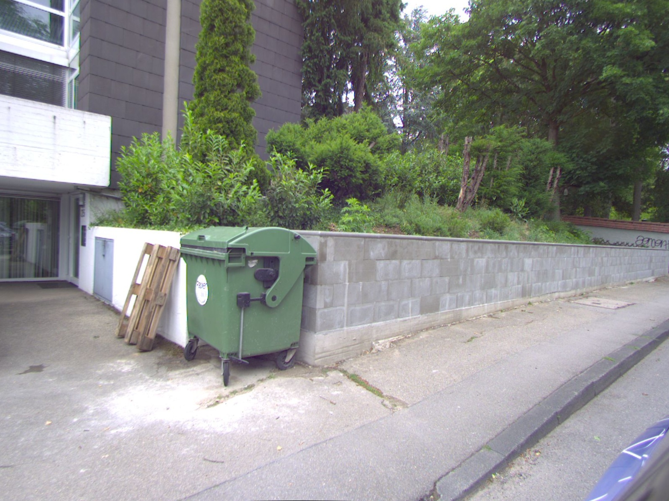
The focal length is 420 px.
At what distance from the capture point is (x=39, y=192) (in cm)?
922

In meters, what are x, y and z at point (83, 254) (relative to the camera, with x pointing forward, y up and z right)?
(8.30, -0.08, -5.24)

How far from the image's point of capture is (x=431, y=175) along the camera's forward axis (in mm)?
12166

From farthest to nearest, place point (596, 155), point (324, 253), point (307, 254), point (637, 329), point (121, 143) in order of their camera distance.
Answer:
point (596, 155) > point (121, 143) > point (637, 329) > point (324, 253) > point (307, 254)

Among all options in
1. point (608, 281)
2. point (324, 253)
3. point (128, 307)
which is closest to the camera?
point (324, 253)

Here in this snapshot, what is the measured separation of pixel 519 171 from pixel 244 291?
39.3ft

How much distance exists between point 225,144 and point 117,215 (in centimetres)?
355

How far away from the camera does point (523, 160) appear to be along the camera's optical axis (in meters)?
15.1

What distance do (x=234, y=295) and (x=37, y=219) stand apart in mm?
8586

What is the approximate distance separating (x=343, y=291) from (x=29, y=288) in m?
7.18

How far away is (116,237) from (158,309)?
2.61 m

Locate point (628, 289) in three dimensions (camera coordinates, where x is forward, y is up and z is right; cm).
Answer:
(1214, -102, 807)

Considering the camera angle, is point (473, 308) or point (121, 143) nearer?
point (473, 308)

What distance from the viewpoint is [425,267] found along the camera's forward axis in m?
5.89

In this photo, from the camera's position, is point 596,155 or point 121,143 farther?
point 596,155

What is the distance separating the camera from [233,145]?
5.87m

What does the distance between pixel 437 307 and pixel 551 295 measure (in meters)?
4.53

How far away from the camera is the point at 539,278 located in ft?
29.0

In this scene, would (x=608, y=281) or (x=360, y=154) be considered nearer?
(x=360, y=154)

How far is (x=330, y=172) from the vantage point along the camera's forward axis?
297 inches

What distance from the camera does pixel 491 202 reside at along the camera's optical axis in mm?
13761

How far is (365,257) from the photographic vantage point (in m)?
5.00

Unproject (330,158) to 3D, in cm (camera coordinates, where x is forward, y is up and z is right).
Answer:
(738, 158, -8)
